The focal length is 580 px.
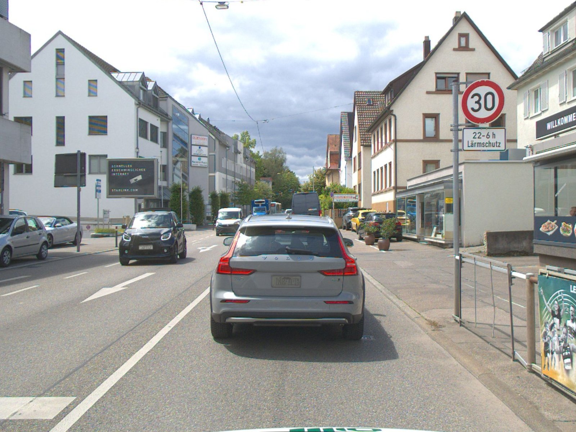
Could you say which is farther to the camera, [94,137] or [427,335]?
[94,137]

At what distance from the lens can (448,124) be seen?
3700cm

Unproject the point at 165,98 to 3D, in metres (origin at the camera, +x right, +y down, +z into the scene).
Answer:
(-12.60, -11.56, 60.13)

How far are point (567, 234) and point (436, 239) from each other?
997cm

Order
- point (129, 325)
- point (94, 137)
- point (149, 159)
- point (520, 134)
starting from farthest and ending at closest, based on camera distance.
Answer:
point (149, 159)
point (94, 137)
point (520, 134)
point (129, 325)

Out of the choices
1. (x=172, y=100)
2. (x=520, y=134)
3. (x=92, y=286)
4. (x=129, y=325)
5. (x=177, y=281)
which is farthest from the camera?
(x=172, y=100)

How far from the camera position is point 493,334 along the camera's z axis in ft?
21.8

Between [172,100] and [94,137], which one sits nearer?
[94,137]

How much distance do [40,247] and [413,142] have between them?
965 inches

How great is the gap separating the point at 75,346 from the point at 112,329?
0.85m

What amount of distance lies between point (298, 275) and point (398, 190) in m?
31.6

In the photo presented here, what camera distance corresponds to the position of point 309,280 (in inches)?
249

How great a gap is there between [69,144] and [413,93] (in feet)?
100

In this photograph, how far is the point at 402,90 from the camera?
36.7 m

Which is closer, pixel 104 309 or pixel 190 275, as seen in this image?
pixel 104 309

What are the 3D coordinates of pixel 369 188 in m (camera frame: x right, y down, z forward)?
(7.43, -2.40, 52.91)

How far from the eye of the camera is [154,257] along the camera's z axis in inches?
699

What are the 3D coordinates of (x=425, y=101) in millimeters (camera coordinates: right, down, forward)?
(8812, -7009, 37016)

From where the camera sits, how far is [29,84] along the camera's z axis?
5153 centimetres

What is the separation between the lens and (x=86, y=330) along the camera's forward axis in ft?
25.3

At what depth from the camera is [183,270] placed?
15642mm

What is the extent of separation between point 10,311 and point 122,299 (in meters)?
1.83

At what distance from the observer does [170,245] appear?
1766cm
